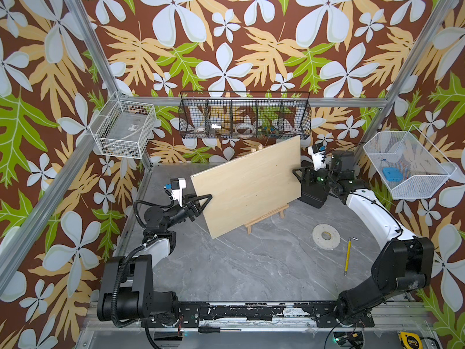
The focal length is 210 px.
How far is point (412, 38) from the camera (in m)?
0.781
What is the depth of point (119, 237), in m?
0.985
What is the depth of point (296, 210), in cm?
103.8
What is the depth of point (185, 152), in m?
1.216
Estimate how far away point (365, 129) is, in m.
1.091
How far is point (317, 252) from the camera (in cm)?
91.2
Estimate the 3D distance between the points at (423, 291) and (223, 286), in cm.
73.9
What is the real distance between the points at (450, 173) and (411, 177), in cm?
11.5
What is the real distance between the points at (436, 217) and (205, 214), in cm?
79.7
